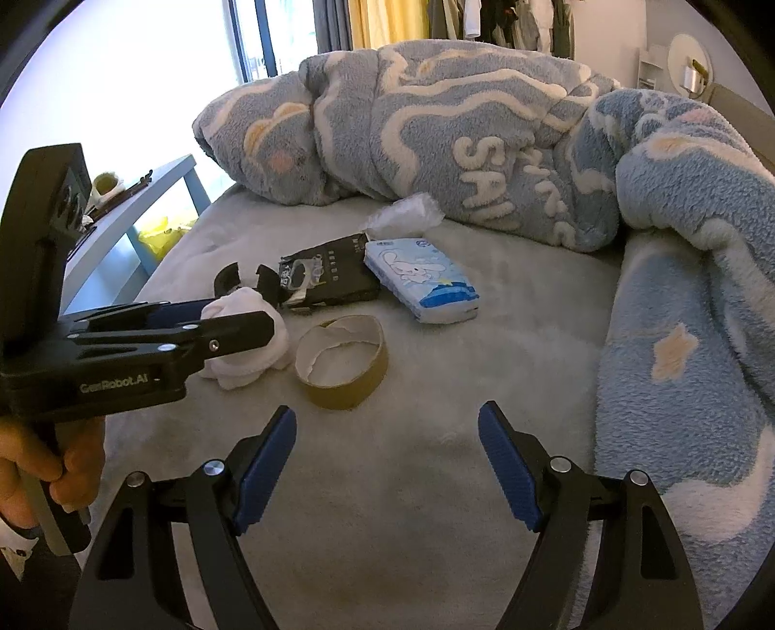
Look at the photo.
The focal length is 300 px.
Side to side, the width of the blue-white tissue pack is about eight centimetres.
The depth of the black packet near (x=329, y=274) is twenty centimetres.
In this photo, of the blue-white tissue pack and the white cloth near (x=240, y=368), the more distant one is the blue-white tissue pack.
